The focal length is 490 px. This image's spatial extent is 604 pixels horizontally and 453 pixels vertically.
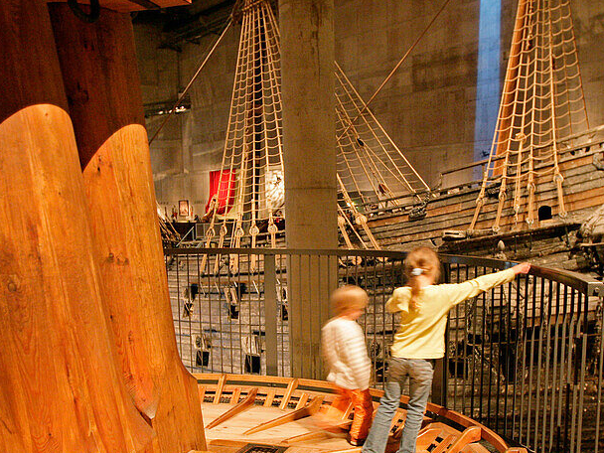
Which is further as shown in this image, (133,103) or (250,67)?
(250,67)

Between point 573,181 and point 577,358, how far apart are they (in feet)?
12.0

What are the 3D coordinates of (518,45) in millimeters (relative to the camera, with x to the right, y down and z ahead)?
(4815, -3982, 10798)

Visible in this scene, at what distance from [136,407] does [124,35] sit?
199 cm

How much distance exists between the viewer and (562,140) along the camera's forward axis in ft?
32.4

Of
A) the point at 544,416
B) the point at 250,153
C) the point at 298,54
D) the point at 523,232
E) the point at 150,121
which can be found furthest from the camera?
the point at 150,121

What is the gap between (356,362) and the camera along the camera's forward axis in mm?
2926

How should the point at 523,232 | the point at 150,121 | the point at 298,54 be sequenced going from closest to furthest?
the point at 298,54
the point at 523,232
the point at 150,121

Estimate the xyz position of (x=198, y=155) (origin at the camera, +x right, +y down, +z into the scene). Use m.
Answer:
(-4.10, -2.81, 21.42)

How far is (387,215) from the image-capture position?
12391mm

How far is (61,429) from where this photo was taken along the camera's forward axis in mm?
2190

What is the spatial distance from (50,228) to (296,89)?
4668 millimetres

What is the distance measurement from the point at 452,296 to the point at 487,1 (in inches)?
497

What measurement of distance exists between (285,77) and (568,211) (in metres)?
6.78

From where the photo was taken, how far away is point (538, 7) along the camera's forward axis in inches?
398

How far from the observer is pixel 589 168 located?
31.5 ft

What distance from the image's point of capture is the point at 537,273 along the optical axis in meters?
2.91

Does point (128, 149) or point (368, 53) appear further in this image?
point (368, 53)

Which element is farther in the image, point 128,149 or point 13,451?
point 128,149

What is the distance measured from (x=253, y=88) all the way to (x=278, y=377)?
343 inches

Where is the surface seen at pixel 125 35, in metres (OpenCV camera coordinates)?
(-0.92, -1.01, 2.91)

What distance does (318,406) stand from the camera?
3863 millimetres

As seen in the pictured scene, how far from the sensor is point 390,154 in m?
14.7
